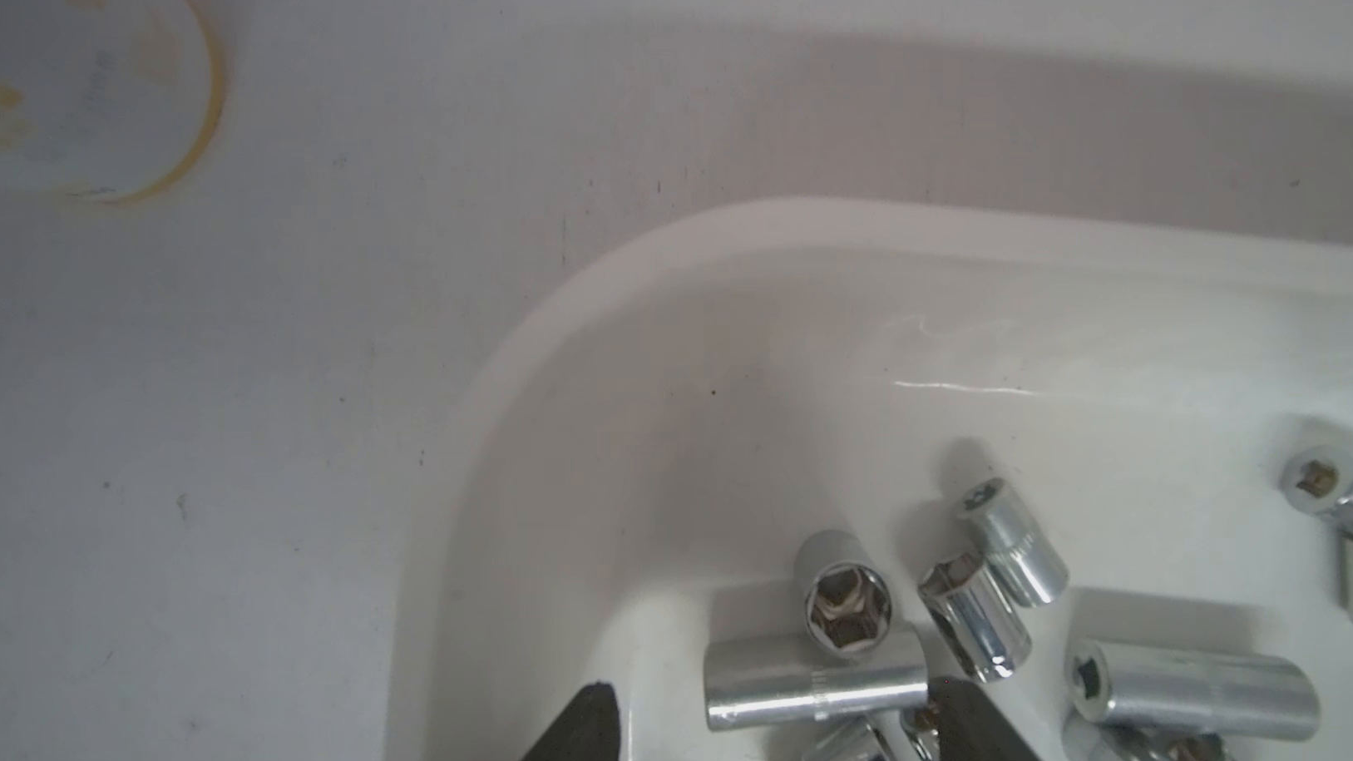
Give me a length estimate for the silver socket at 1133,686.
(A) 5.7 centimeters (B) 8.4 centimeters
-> (A) 5.7 centimeters
